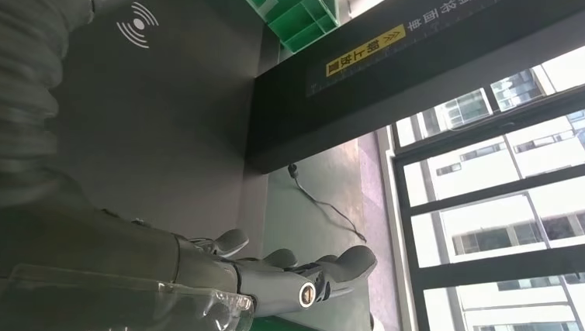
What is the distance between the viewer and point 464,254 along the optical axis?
8.546ft

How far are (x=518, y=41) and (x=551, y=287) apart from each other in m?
2.65

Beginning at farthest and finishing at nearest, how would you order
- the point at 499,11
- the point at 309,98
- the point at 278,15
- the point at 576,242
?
the point at 576,242 → the point at 278,15 → the point at 309,98 → the point at 499,11

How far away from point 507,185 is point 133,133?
2979 millimetres

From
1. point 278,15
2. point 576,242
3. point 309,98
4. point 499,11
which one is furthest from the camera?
point 576,242

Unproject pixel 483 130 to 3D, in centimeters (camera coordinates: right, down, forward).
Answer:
(162.3, -29.6, 286.5)

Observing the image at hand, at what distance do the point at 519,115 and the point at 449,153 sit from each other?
1.963ft

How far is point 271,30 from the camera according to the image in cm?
60.2

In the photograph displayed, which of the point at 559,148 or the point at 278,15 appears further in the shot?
the point at 559,148

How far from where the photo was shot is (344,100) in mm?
335

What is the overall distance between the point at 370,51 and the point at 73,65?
10.52 inches

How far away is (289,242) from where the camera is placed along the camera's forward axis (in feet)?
1.51

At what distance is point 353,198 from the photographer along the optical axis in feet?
2.27

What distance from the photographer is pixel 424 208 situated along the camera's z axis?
2.91 meters

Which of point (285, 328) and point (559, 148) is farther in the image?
point (559, 148)

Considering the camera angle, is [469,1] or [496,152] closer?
[469,1]

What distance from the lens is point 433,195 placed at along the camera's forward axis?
2.96 m

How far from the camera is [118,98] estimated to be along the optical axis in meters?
0.28

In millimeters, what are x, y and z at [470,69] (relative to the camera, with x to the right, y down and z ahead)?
(144, -78, 273)

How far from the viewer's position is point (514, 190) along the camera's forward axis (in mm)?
2586

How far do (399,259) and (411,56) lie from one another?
2.58m

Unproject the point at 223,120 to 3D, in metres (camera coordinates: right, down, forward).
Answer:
(-0.080, -0.052, 0.386)

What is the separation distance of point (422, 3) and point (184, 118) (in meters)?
0.26
